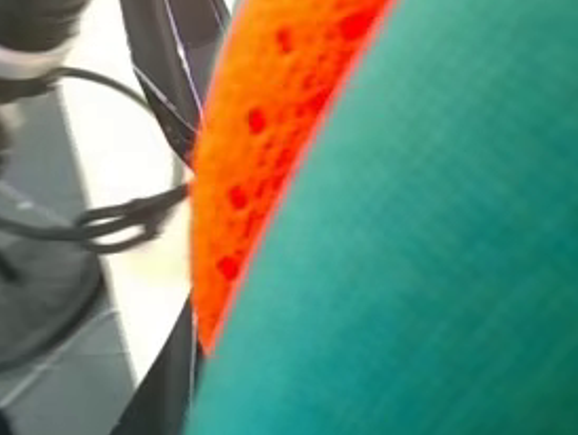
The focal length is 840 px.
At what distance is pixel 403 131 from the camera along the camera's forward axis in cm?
5.2

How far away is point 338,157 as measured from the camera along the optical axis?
5.4 cm

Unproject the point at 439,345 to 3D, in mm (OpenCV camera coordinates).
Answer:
(9, 8, 52)

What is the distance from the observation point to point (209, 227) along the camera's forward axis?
2.62 inches

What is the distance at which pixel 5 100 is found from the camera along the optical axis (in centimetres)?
28.7

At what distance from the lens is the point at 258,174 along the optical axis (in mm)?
63

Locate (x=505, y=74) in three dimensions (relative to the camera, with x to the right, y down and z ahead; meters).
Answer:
(0.013, -0.008, 0.051)

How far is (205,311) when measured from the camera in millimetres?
68

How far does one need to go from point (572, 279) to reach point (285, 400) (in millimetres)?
19

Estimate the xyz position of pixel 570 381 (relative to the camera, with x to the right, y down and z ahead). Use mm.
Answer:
(17, 10, 51)

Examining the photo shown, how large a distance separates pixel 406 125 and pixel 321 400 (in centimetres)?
1.8

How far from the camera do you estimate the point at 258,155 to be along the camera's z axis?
6.3 cm

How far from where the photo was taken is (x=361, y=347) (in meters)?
0.053

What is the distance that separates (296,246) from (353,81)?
1.1cm

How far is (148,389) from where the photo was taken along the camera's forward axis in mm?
73

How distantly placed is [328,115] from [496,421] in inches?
0.87
